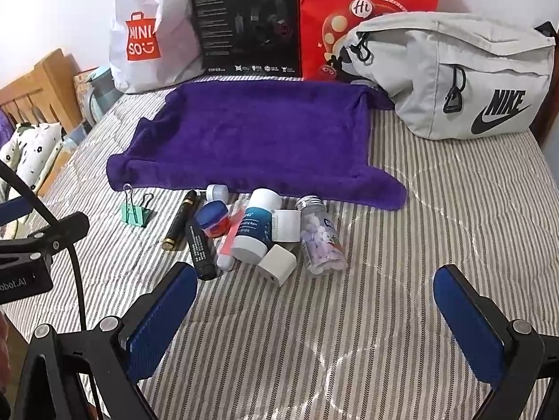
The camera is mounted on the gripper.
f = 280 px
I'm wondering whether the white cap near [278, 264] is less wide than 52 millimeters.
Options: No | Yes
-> Yes
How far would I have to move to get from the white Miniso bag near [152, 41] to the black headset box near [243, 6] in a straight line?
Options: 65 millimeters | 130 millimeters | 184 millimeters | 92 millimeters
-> 184 millimeters
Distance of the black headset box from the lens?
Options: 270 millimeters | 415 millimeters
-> 415 millimeters
